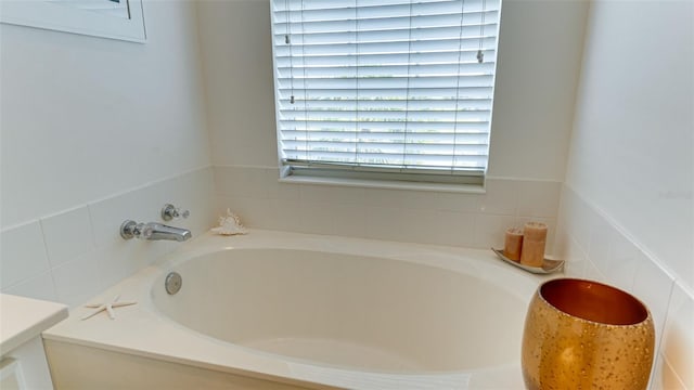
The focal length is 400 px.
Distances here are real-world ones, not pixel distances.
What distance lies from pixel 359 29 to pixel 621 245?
124 centimetres

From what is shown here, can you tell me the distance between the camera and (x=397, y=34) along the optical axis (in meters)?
1.64

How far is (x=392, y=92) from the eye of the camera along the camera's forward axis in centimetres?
171

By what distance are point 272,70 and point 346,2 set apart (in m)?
0.44

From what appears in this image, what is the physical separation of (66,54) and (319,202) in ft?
3.59

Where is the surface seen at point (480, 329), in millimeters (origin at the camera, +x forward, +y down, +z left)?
(1537, 521, -517)

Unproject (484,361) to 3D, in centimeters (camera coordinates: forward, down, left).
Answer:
(149, 62, -51)

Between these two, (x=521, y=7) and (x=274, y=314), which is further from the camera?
(x=274, y=314)

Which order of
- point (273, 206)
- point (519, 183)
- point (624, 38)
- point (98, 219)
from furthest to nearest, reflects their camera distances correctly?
1. point (273, 206)
2. point (519, 183)
3. point (98, 219)
4. point (624, 38)

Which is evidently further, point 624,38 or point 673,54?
point 624,38

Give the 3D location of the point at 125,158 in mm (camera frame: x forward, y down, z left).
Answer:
(1456, -133, 810)

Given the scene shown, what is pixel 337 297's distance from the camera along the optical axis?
5.99ft

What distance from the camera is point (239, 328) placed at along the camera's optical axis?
1839 millimetres

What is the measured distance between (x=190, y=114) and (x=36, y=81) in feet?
2.33

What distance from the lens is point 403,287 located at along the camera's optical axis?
1.74m

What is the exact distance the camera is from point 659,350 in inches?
32.2

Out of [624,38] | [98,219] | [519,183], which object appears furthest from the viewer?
[519,183]

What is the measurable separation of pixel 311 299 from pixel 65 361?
0.95 m

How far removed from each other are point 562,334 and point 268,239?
1.39 m

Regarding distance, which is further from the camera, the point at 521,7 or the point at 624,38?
the point at 521,7

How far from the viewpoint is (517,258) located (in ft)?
5.25

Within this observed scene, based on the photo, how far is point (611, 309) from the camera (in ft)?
3.01

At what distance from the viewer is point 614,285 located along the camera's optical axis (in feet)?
3.45
